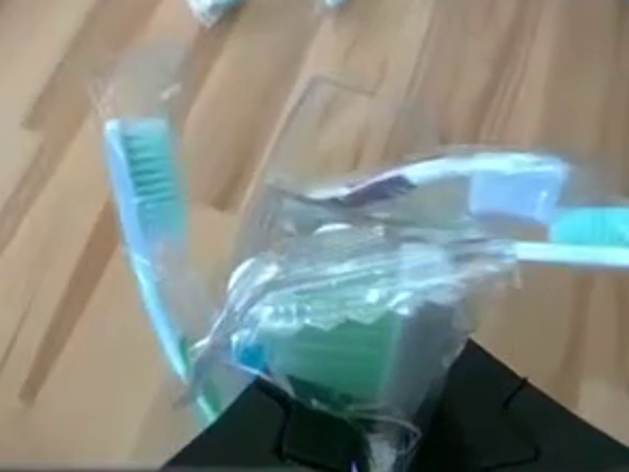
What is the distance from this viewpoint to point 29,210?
1.050 feet

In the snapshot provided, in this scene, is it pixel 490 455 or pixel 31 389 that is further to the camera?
pixel 31 389

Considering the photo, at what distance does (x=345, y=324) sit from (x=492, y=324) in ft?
0.89

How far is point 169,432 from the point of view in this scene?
11.26 inches

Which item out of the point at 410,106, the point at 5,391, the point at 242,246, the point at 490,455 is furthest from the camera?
the point at 410,106

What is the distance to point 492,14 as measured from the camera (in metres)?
0.43

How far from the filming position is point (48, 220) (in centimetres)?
31.9

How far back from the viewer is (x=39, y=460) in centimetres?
27.2

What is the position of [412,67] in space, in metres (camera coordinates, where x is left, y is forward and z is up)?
(-0.056, 0.401, 0.097)

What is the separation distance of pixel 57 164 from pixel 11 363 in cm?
9.9

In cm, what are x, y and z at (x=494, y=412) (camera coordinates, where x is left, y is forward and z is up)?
(-1.8, 6.9, -1.7)

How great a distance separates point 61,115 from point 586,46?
316mm

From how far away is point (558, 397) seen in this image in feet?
1.06

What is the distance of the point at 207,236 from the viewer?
33.0 centimetres

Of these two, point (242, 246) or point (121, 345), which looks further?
point (242, 246)

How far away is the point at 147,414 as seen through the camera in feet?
0.94

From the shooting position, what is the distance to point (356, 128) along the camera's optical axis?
374 millimetres

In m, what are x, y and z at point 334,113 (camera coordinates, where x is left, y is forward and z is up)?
(-0.011, 0.377, 0.066)

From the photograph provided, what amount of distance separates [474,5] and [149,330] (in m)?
0.28

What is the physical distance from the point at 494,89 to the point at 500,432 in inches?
14.37

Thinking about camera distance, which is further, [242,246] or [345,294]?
[242,246]

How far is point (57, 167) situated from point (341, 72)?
16.2cm

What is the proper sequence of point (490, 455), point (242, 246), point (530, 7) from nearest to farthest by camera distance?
point (490, 455)
point (242, 246)
point (530, 7)
